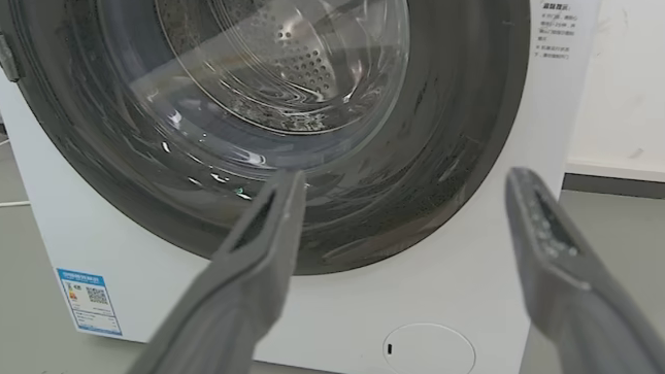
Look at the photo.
further back: pixel (35, 171) or pixel (621, 37) ... Pixel (621, 37).
far object pixel (25, 307) vs pixel (99, 299) ... Pixel (25, 307).
pixel (66, 107) depth estimate ... 54.7 cm.
